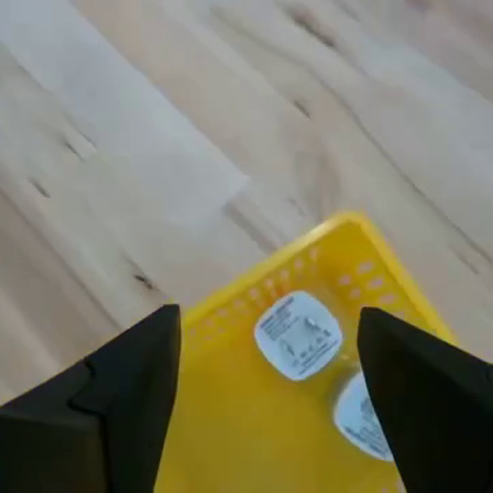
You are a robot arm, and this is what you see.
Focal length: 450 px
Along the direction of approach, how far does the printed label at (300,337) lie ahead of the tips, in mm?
54 millimeters.
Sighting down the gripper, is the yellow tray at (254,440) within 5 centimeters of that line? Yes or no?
No.
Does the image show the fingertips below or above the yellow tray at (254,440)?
In the image, the fingertips are above the yellow tray at (254,440).
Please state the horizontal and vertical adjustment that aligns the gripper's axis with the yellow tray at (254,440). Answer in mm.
1 millimeter to the right, 97 millimeters down.
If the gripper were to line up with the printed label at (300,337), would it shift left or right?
Right.
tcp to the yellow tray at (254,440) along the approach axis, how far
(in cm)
6 centimeters.
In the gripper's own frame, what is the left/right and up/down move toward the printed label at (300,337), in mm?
17 millimeters to the right, 37 millimeters down.
